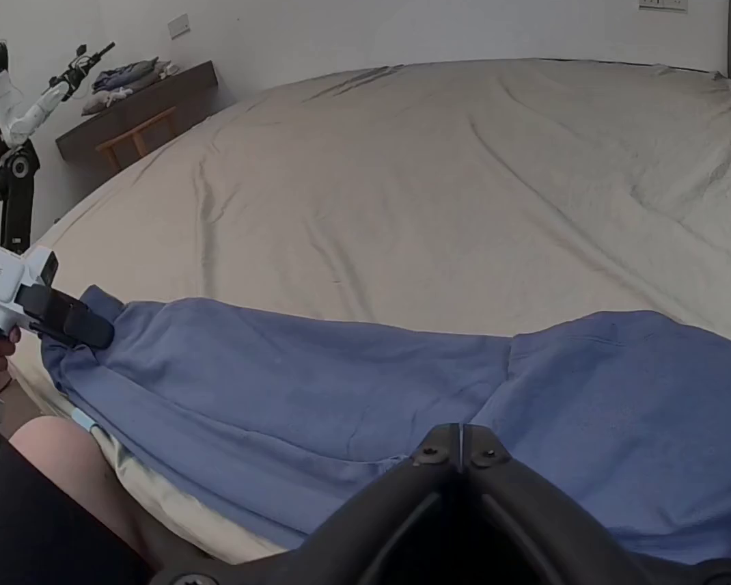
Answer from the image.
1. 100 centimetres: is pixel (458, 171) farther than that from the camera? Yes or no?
no
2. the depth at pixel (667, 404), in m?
0.161
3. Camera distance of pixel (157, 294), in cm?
47.4
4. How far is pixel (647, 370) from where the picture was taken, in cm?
17.8
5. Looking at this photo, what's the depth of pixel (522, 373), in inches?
8.2
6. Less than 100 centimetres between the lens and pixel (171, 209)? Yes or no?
yes
